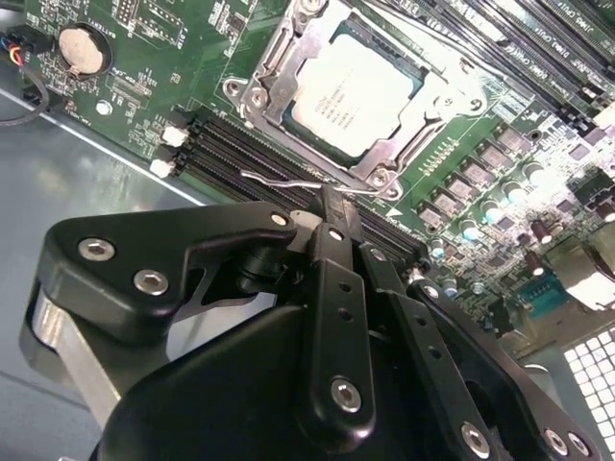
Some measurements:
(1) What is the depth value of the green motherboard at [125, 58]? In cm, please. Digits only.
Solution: 17.8
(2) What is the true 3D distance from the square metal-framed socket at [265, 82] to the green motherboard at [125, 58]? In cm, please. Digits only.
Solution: 6.9
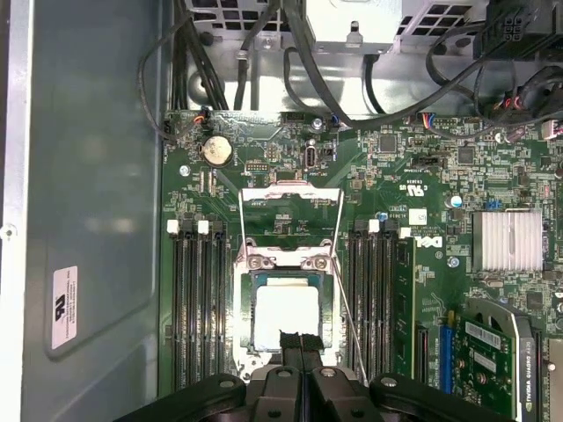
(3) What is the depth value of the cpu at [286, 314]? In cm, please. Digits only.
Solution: 24.2
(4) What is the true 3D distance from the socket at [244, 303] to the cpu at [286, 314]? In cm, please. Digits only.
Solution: 3.1
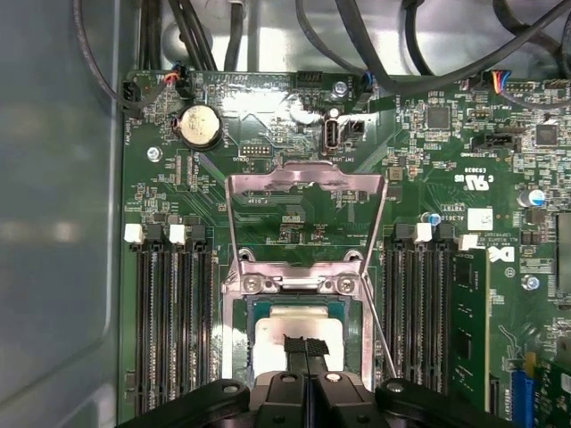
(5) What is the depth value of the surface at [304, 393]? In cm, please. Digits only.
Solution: 10.4
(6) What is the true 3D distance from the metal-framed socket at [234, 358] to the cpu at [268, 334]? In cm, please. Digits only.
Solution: 2.6
